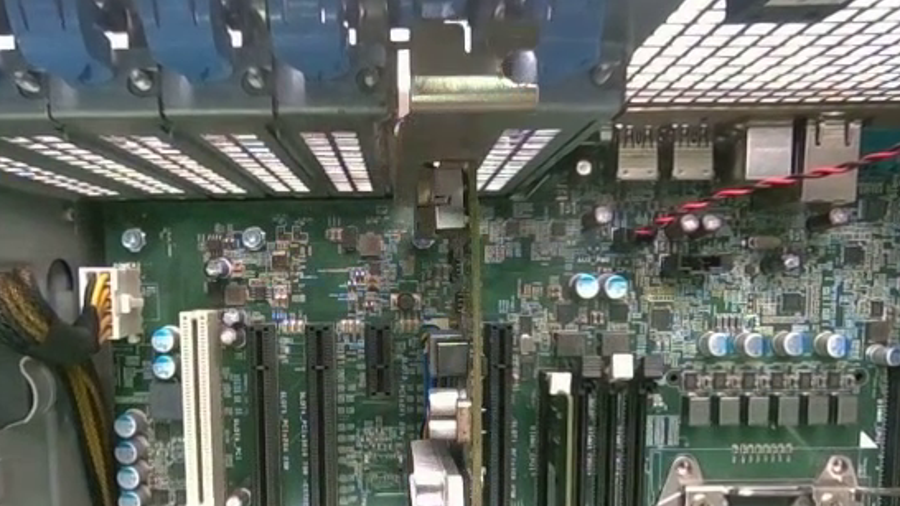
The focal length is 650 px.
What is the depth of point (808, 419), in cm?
22.2
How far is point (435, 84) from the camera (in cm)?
11.1
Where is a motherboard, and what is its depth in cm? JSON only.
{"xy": [688, 437], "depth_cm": 22.9}
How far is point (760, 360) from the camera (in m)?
0.23
